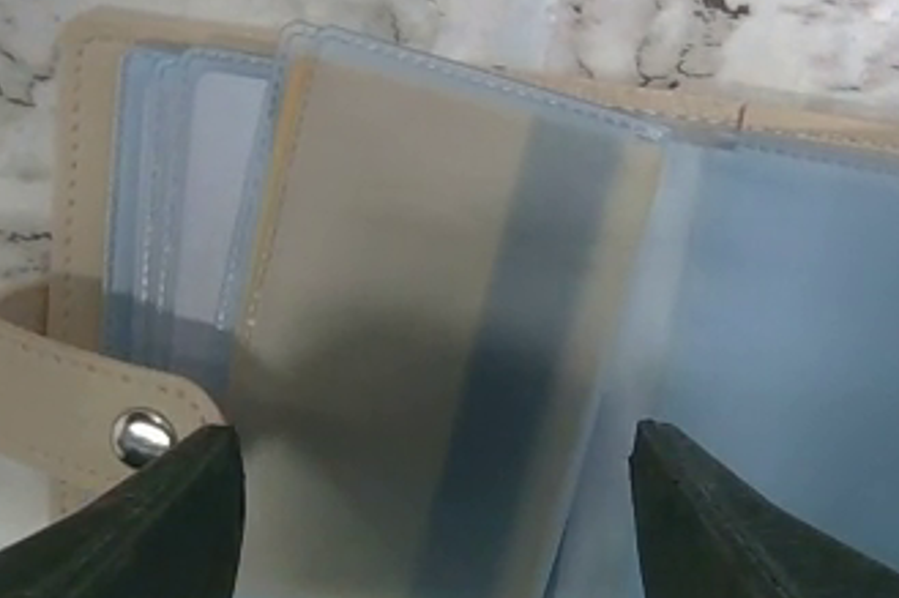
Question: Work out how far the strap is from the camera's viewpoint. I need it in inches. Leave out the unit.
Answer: 6.2

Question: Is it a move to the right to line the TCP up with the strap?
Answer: no

